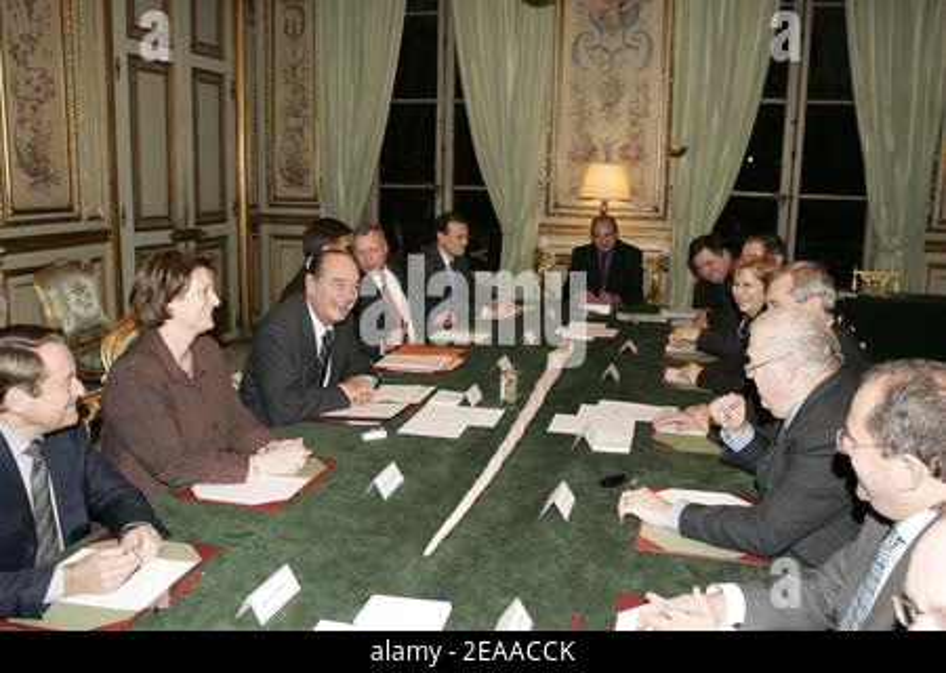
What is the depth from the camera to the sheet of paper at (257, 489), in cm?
222.1
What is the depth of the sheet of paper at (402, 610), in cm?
160.9
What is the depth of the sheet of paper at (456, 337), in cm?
438.7
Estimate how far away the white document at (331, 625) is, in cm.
155.6
